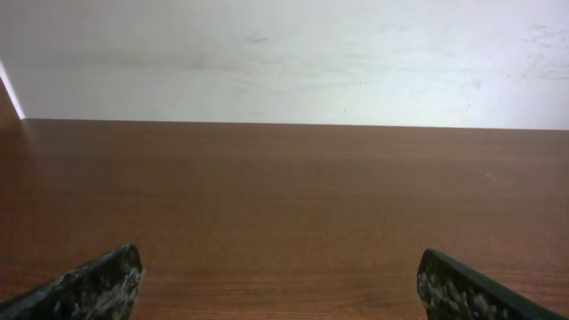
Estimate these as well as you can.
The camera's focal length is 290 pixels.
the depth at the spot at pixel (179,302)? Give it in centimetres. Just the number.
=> 26.6
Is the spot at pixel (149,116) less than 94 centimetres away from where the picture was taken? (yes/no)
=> yes
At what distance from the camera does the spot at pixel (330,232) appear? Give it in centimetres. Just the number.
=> 35.0
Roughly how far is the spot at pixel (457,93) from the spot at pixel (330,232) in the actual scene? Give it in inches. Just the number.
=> 17.9
